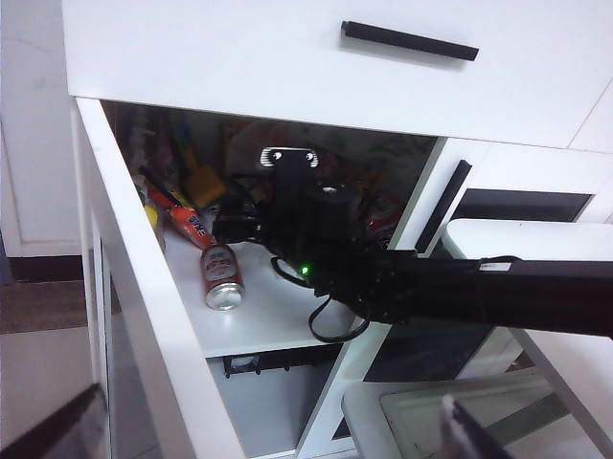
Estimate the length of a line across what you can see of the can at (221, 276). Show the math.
Actual span ≈ 5.9 cm
Edges: (204, 279), (240, 274)
Span in the image = √((240 − 204)² + (279 − 274)²) = 36 px
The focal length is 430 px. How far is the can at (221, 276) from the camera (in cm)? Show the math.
Depth = focal length × actual span / span in the image = 430 × 5.9 / 36 = 70.5 cm
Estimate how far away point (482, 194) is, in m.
0.604
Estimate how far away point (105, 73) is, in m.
0.364
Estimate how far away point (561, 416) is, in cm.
62.3
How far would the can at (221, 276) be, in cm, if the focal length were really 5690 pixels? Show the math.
Depth = focal length × actual span / span in the image = 5690 × 5.9 / 36 = 932.5 cm
